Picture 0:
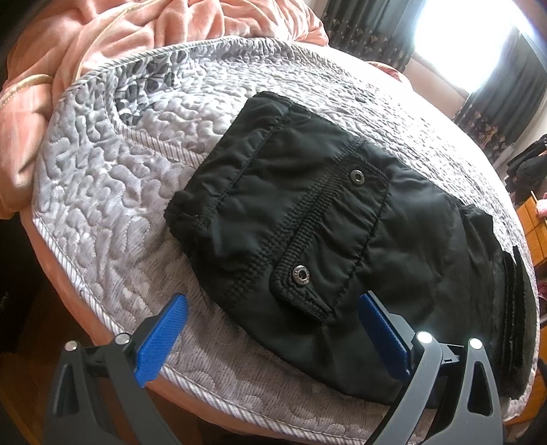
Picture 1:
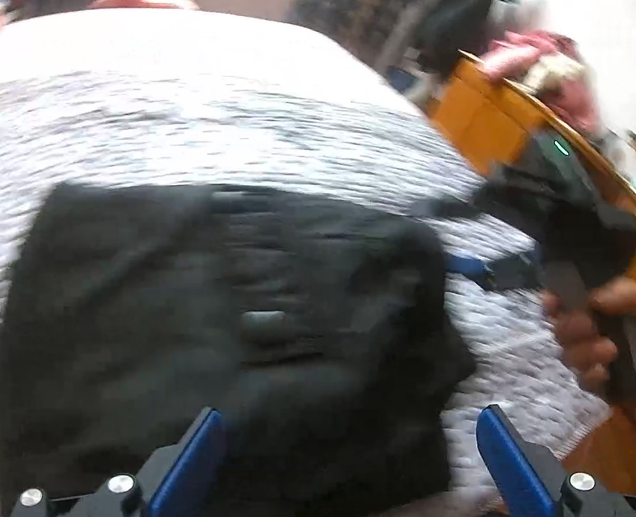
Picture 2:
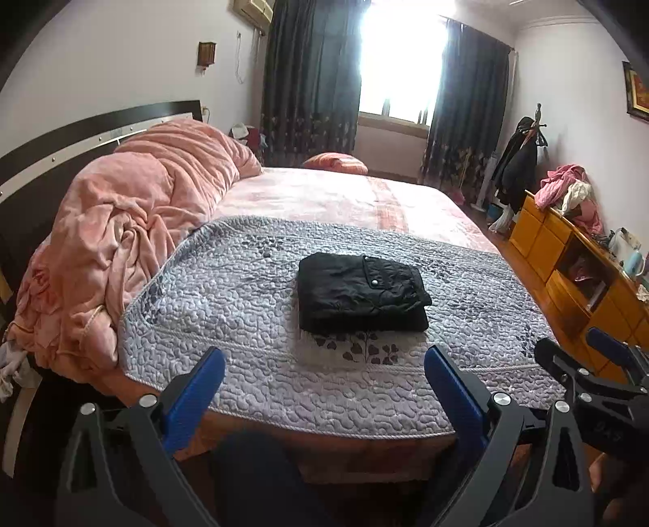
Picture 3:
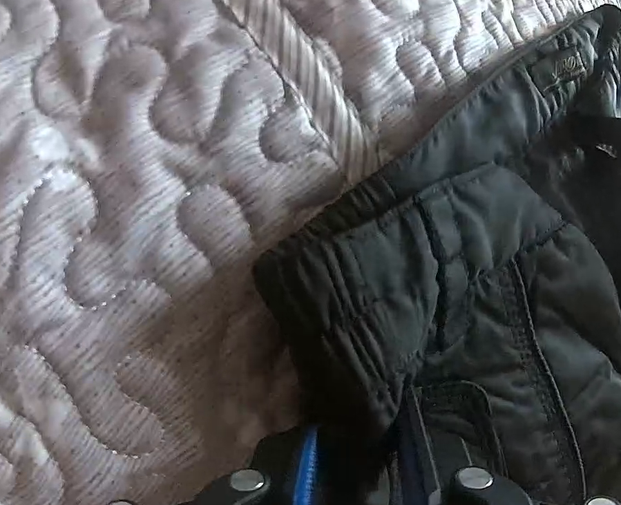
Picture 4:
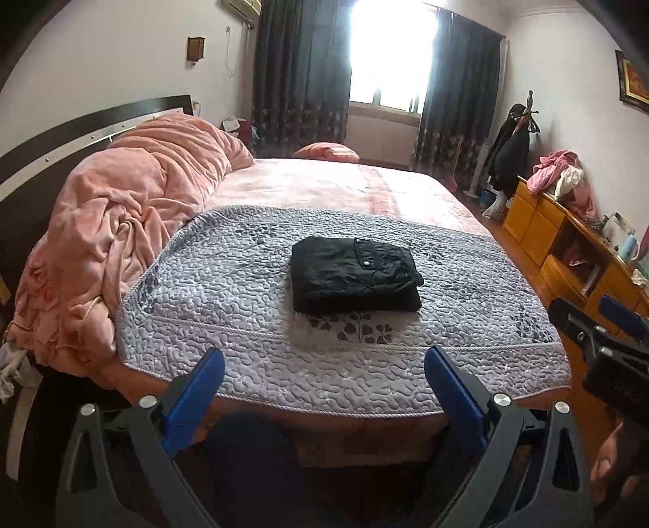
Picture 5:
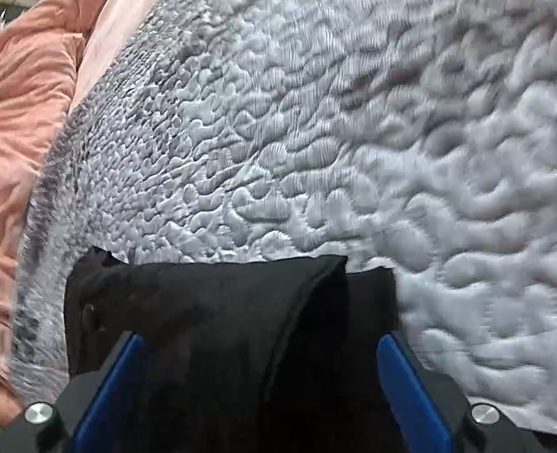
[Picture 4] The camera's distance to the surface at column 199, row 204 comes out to 0.796 m.
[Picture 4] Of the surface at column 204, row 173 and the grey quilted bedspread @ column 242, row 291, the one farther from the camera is the surface at column 204, row 173.
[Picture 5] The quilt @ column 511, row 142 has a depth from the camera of 0.144 m.
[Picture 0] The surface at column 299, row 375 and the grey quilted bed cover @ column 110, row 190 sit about 0.218 m from each other.
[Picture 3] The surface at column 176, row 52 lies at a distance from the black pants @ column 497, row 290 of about 0.125 m.
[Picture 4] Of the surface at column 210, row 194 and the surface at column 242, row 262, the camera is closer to the surface at column 242, row 262.
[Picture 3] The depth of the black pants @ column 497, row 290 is 0.131 m.
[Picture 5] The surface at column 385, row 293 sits 0.175 m from the camera.
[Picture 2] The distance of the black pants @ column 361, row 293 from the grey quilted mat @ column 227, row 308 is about 0.335 m.
